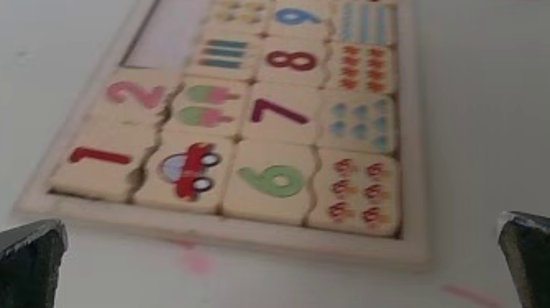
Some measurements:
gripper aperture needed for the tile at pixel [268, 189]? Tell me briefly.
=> In reality, the tile at pixel [268, 189] is 2.6 centimetres wide.
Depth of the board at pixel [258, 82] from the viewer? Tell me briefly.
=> The camera is separated from the board at pixel [258, 82] by 25.3 centimetres.
